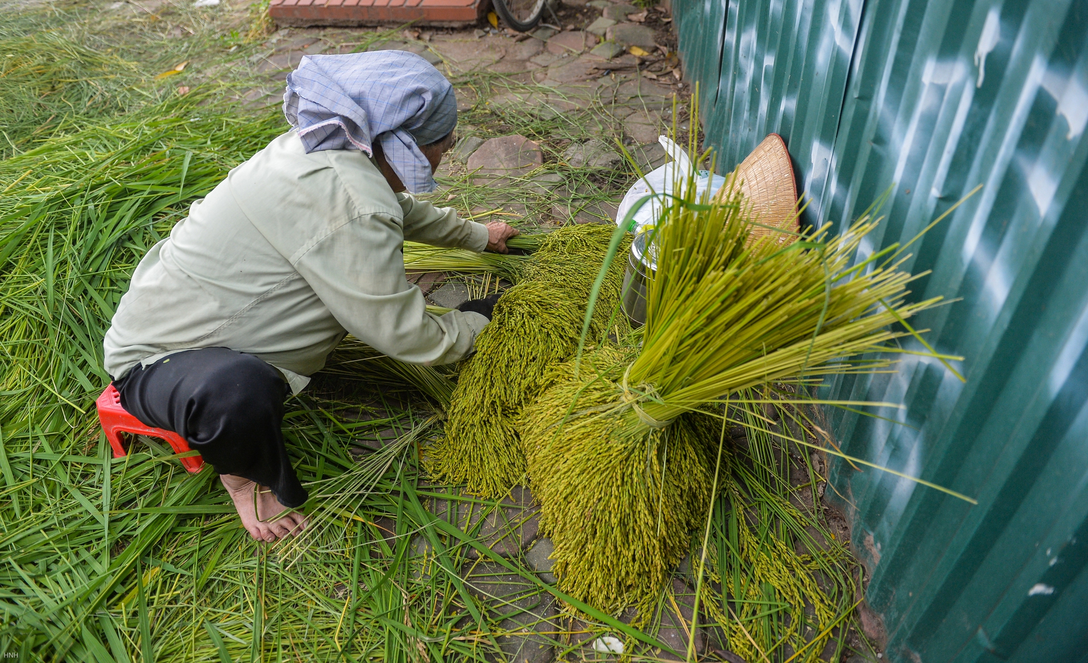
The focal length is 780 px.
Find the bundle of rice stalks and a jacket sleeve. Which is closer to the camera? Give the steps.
Bundle of rice stalks: at (687, 372), depth ≈ 128.2 cm
Jacket sleeve: at (384, 293), depth ≈ 151.9 cm
Depths: 128.2 < 151.9
Closer to the camera: bundle of rice stalks
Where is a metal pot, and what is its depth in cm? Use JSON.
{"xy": [636, 280], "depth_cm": 173.1}
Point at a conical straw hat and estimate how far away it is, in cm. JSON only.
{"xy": [767, 189], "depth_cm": 165.3}
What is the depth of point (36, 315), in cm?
193.5
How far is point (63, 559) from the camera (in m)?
1.549
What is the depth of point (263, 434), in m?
1.498
